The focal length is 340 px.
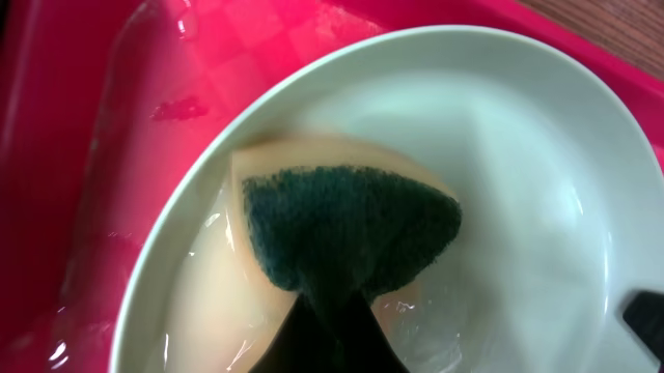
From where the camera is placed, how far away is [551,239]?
124 mm

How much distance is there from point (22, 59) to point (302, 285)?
7.8 centimetres

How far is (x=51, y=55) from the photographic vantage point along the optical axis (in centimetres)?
7.3

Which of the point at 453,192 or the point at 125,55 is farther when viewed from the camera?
the point at 453,192

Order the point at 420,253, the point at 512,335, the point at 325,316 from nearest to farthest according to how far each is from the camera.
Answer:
1. the point at 325,316
2. the point at 420,253
3. the point at 512,335

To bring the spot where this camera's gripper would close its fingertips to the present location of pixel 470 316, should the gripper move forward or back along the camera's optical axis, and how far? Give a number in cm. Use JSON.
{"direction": "forward", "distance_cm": 2.6}

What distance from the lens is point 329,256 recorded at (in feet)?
0.286

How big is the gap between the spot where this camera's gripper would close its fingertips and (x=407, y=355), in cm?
4.1

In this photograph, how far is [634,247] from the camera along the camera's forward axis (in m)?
0.125

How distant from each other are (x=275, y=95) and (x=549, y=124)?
0.297ft

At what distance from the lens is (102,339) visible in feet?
0.300

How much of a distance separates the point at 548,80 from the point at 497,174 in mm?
32

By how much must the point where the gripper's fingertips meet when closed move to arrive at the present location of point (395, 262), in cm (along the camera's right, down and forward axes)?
(1.9, -1.2, 0.1)

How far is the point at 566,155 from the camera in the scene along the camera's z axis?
0.117 m

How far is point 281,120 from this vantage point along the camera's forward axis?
0.302 feet

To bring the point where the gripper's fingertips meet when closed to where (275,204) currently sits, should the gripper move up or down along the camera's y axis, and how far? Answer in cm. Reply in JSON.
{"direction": "up", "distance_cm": 2.9}

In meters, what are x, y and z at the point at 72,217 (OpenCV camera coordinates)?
(-0.066, 0.007, 0.084)

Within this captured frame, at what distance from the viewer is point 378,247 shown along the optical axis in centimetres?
9.2

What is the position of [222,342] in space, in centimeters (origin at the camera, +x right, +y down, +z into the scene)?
(-3.1, 4.4, 9.6)

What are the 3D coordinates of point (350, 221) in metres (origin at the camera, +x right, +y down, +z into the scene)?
(0.005, 0.009, 0.089)

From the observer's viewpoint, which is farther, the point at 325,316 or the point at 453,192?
the point at 453,192

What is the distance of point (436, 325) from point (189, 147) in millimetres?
100

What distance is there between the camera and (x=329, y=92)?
9.4 cm

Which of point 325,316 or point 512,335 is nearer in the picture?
point 325,316

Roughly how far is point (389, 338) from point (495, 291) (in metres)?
0.044

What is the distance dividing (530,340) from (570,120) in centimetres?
8.3

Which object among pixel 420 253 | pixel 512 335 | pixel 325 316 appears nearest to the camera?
pixel 325 316
